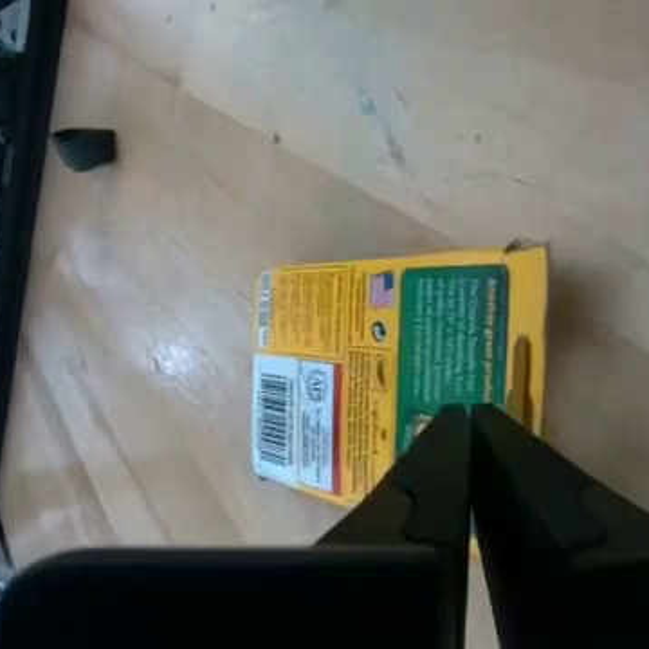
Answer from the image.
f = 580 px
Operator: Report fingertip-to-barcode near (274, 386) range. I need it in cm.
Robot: 7.5 cm
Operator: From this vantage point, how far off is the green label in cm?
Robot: 12.3 cm
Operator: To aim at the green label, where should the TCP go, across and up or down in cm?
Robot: 0.2 cm left, 0.8 cm up
